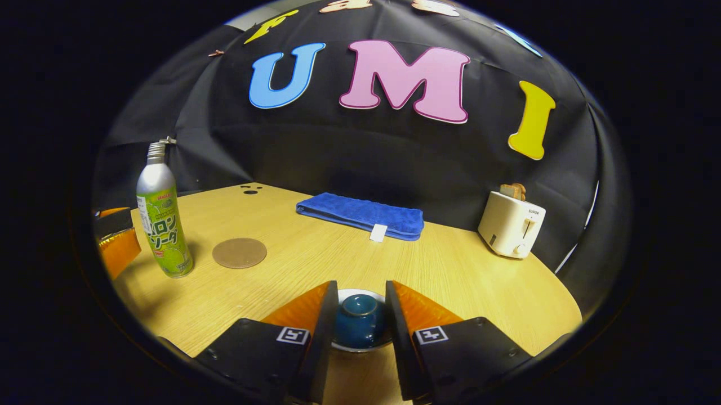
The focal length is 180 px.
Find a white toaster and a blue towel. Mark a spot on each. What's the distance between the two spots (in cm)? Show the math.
White toaster: at (511, 220), depth ≈ 34.0 cm
Blue towel: at (356, 212), depth ≈ 52.6 cm
Difference in the image plane ≈ 39.5 cm
Depth difference = 52.6 - 34.0 = 18.6 cm
Distance = sqrt(difference in the image plane^2 + depth difference^2) = sqrt(39.5^2 + 18.6^2) = 43.7 cm
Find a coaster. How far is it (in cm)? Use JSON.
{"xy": [239, 253], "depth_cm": 24.3}
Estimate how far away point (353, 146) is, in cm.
54.8
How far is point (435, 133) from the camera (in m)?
0.458
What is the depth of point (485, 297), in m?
0.214
